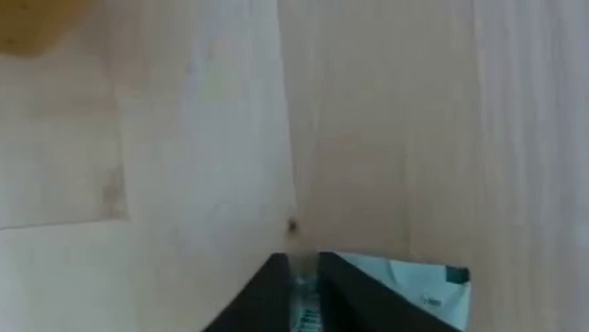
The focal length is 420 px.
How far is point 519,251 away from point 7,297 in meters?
0.128

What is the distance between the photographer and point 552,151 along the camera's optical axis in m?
0.095

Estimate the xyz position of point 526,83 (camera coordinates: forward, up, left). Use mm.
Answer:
(94, 17, -49)

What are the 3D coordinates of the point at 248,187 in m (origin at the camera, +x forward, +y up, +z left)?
(0.098, -0.005, 0.011)

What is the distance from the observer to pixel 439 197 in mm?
96

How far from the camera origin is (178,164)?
0.099 metres

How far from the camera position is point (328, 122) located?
3.81 inches

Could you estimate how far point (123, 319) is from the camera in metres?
0.102

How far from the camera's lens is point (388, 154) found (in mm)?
96

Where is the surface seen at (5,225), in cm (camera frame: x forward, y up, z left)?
(10.2, -1.5, 7.6)

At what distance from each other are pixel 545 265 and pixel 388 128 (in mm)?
46

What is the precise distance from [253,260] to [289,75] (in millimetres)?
44

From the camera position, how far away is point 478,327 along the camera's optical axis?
0.096m

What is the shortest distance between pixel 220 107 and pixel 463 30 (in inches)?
2.19

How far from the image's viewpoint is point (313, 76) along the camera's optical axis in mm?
97

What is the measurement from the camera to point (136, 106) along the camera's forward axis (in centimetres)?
9.9

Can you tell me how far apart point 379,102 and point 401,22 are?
18 mm

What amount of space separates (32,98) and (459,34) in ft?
0.332
